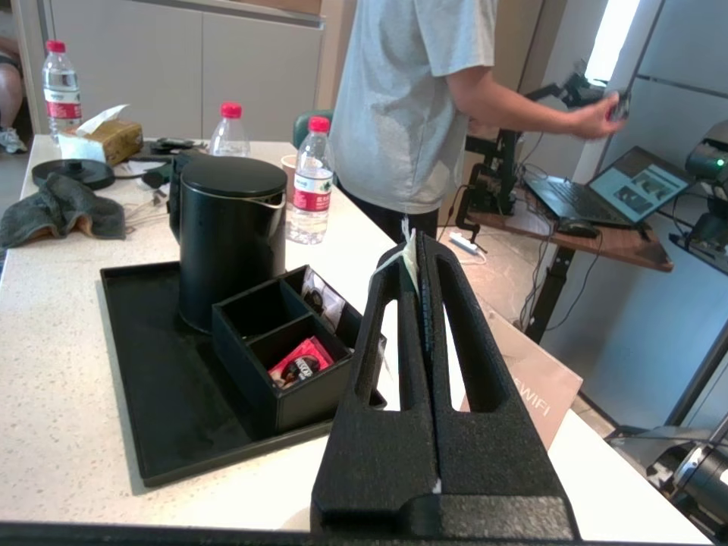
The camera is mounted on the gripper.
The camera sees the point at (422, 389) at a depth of 0.08 meters.
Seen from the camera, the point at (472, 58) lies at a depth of 0.92 meters.
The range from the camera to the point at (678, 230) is 1.25 meters.
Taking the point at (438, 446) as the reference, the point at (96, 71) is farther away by 1.86 meters.
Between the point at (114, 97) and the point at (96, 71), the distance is 0.11 meters.
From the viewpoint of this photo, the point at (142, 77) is 2.01 meters away.
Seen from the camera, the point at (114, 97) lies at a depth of 2.00 meters.
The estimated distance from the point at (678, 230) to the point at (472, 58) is 0.76 meters.
